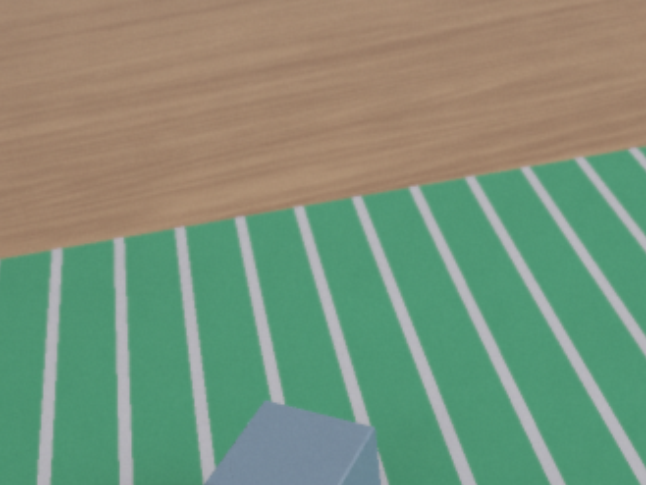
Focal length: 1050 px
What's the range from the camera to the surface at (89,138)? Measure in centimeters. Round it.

about 40 cm

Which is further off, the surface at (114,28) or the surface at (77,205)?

the surface at (114,28)

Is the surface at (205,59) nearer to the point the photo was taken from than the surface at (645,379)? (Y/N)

N

